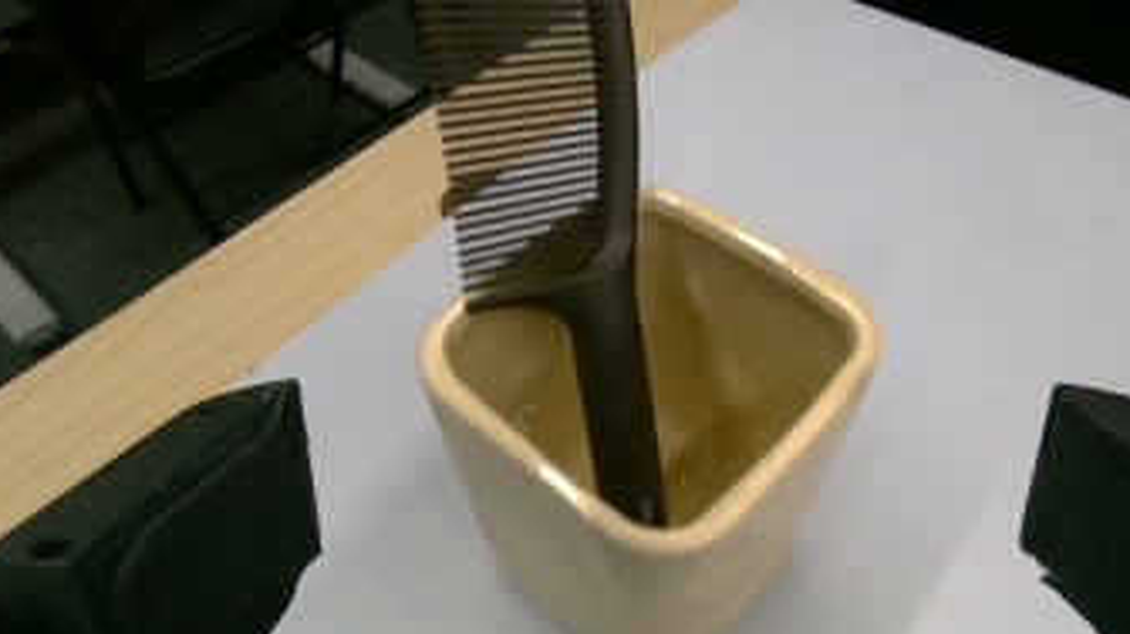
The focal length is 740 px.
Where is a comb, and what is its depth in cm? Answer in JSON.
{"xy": [521, 244], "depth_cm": 16.8}
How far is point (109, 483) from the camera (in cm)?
6.8
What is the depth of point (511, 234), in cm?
16.7
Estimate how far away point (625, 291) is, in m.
0.174
